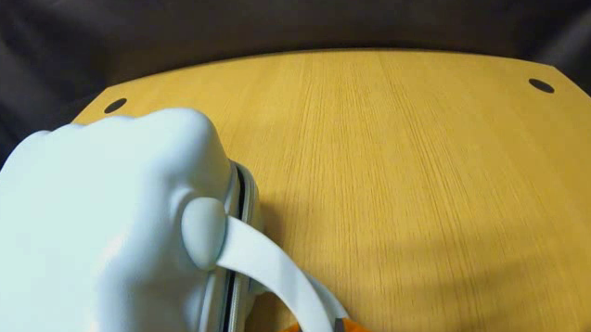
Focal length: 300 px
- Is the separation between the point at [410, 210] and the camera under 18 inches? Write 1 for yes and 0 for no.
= 1
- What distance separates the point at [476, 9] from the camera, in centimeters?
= 42
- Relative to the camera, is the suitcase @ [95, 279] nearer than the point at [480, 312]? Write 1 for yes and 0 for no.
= 1
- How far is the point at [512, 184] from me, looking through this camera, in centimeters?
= 25
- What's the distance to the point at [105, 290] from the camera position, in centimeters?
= 9
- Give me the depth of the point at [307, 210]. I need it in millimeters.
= 271
